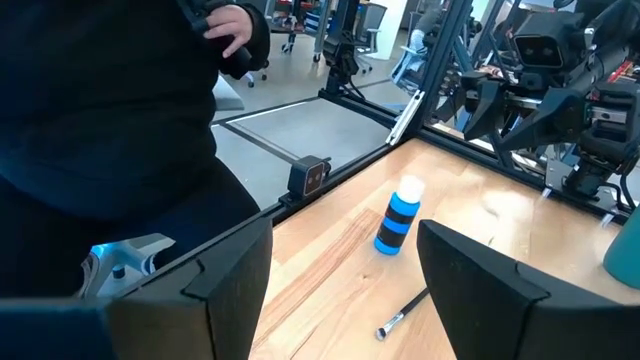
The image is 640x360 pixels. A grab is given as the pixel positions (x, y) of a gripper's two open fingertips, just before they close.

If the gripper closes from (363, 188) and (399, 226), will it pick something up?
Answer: No

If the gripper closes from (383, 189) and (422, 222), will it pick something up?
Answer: Yes

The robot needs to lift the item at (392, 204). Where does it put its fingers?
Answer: [[382, 195], [426, 213]]

